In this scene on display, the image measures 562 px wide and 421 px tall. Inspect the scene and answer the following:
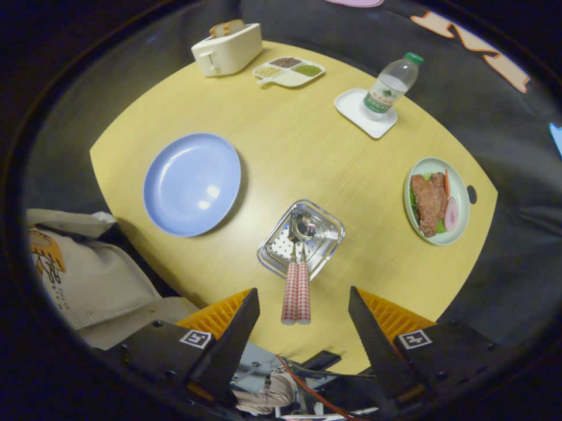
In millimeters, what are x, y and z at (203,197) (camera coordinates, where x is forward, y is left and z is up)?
(348, 150, 30)

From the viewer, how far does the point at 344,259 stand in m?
0.329

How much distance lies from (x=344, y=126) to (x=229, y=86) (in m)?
0.324

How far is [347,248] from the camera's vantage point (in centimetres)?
33.2

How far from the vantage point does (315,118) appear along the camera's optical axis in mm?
361

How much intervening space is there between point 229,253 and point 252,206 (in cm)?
10.9

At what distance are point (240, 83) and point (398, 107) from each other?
413 mm

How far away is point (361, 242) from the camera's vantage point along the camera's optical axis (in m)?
0.332

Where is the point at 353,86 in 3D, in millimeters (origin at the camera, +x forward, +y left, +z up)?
(365, -167, 369)

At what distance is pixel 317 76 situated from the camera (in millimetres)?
374

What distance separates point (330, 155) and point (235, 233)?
24.5 centimetres

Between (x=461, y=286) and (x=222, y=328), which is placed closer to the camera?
(x=222, y=328)

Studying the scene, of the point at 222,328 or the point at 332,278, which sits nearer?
the point at 222,328

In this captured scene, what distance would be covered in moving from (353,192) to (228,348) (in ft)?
1.117

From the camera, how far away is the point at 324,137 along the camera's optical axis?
1.166 feet

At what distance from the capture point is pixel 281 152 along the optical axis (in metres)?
0.358

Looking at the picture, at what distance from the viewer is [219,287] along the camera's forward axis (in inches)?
13.04

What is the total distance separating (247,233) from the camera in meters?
0.343

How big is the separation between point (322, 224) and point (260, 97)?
357mm

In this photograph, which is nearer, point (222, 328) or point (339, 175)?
point (222, 328)

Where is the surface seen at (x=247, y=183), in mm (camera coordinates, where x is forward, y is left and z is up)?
(355, 64, 57)
